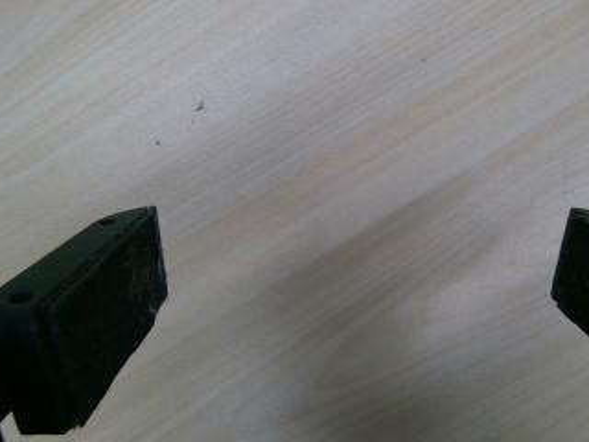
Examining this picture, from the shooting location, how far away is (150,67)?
5.70 inches

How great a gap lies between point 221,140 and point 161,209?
3.2 centimetres

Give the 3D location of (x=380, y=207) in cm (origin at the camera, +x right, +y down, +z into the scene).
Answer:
(3.0, -0.5, 13.8)

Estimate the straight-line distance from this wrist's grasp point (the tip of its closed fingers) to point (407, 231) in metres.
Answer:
0.033

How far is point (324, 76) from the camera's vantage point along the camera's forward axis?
0.139 metres

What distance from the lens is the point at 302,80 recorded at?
5.51 inches

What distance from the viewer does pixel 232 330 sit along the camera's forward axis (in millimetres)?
143

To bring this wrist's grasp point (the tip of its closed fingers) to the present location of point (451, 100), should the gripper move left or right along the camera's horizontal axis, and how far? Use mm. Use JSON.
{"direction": "right", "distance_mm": 35}

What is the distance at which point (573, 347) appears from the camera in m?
0.132

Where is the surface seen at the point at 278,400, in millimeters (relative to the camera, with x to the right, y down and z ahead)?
(-5, 63, 142)

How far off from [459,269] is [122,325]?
0.106 meters

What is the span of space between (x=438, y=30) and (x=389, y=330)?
4.20 inches

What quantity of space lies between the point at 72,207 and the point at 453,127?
0.137 metres

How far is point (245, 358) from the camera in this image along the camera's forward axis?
143 mm

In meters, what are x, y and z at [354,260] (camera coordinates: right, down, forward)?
(0.021, 0.014, 0.139)

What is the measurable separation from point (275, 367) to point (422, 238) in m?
0.069

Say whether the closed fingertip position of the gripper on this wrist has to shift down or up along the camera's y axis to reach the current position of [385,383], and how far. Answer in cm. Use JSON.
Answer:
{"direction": "down", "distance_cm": 5.6}

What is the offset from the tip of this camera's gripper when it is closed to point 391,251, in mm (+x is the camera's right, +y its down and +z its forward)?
(14, 9, 28)

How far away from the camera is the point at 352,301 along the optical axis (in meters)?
0.139

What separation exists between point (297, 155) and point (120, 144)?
62 mm

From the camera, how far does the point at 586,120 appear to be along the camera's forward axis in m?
0.131

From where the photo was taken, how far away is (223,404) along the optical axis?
144 mm
